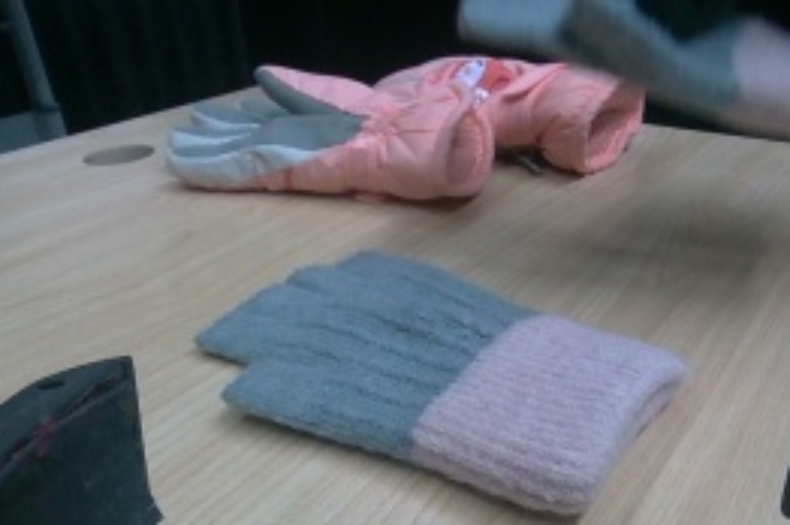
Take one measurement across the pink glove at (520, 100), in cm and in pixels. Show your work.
Actual size ≈ 14.9 cm
Edge pixels: (419, 67), (631, 137)
Size in pixels = √((631 − 419)² + (137 − 67)²) = 223 px
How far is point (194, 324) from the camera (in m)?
0.263
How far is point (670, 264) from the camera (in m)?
0.294
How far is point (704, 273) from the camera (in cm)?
28.5
